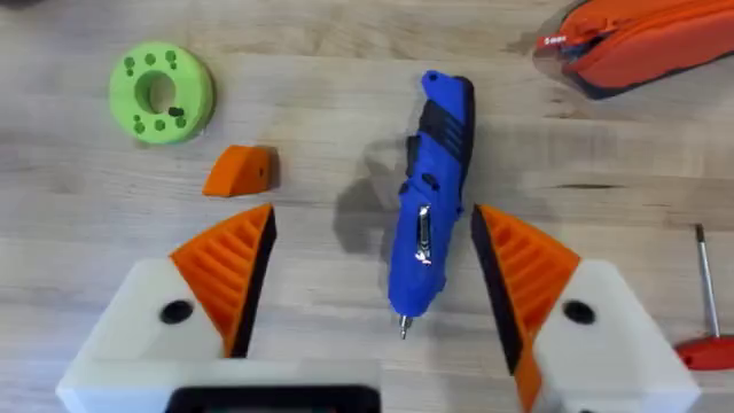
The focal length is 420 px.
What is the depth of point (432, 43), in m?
0.370
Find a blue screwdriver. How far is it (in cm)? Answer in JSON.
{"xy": [430, 207], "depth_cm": 33.7}
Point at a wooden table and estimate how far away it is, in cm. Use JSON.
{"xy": [297, 46], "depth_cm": 37.7}
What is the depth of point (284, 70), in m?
0.379
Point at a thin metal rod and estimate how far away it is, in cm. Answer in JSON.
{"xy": [705, 281], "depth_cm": 36.9}
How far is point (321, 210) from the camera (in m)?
0.386
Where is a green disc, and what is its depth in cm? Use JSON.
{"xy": [161, 93], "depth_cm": 38.5}
